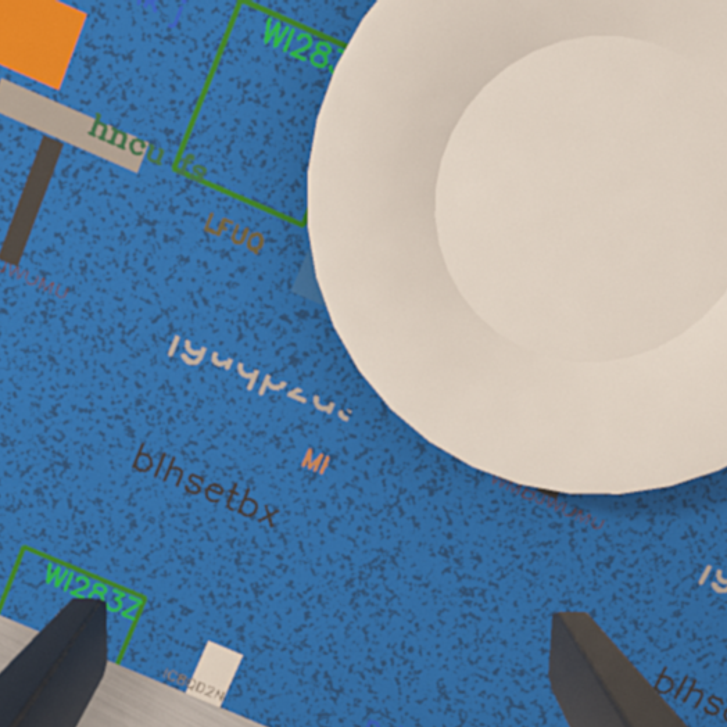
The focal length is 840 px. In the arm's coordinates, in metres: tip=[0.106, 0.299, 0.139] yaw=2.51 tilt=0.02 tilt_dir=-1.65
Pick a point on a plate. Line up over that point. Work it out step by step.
Plate: at (577, 229)
Where the gripper would land: (336, 435)
Error right in the image ~ 0.060 m
Error up in the image ~ 0.055 m
Image right, in the arm's axes = (cos(yaw), sin(yaw)) = (cos(2.51), sin(2.51)) = (-0.807, 0.590)
Image up, in the arm's axes = (-sin(yaw), cos(yaw)) = (-0.590, -0.807)
Move = error right * image right + error up * image up = 0.060 * (-0.807, 0.590) + 0.055 * (-0.590, -0.807) = (-0.081, -0.009) m
New position = tip + move = (0.106, 0.299) + (-0.081, -0.009) = (0.025, 0.290) m
Length of the move = sqrt((-0.081)**2 + (-0.009)**2) = 0.081 m
Lined up before the move (within 0.02 m)? 0.081 >= 0.02, so no
